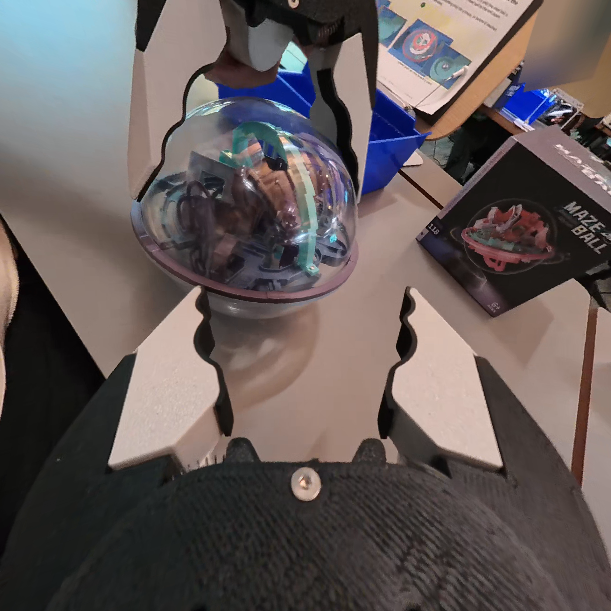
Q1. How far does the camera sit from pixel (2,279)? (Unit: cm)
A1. 23.0

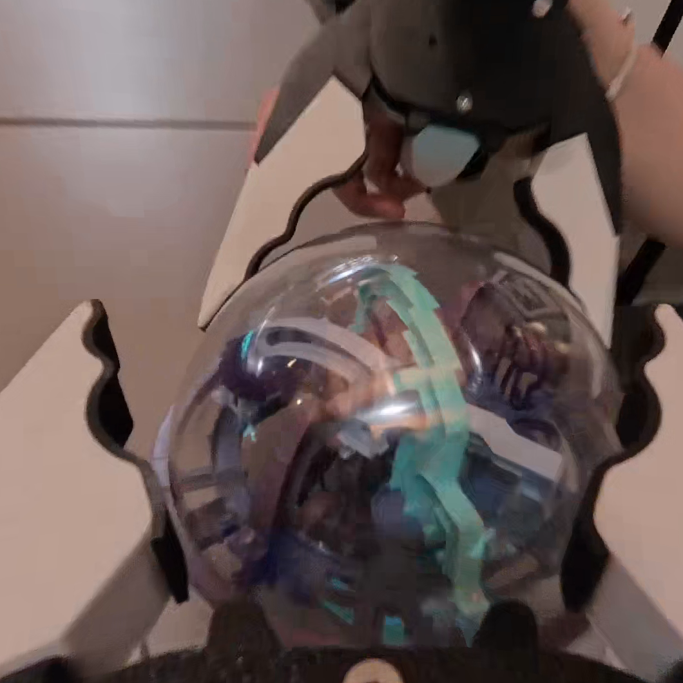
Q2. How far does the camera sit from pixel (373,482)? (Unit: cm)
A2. 13.0

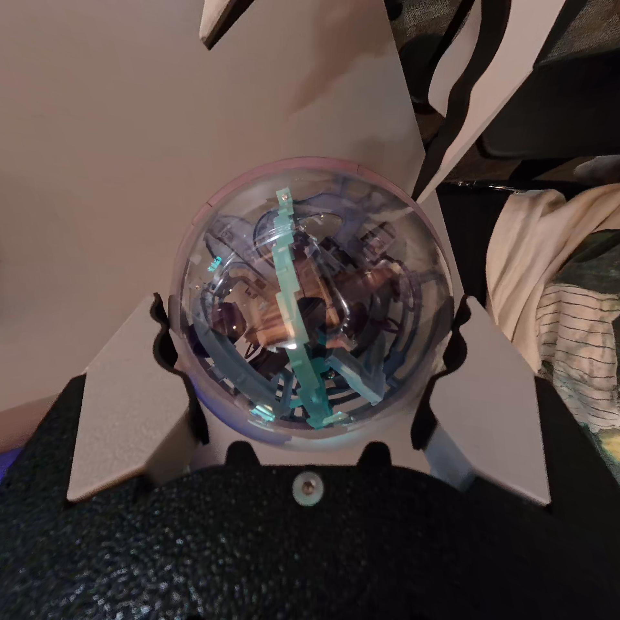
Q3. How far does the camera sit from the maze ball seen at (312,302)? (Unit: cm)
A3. 10.4

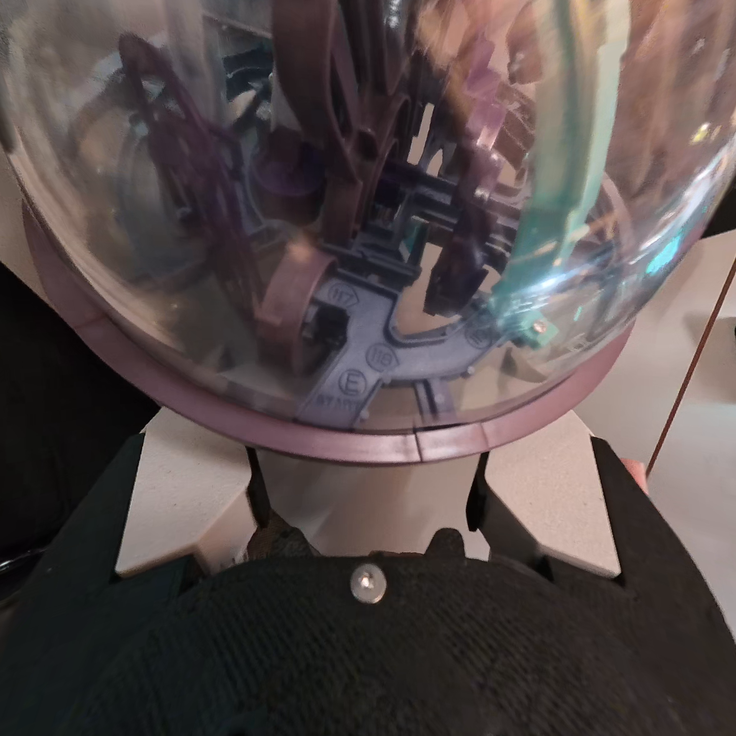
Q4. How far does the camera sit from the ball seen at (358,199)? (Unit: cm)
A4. 5.1

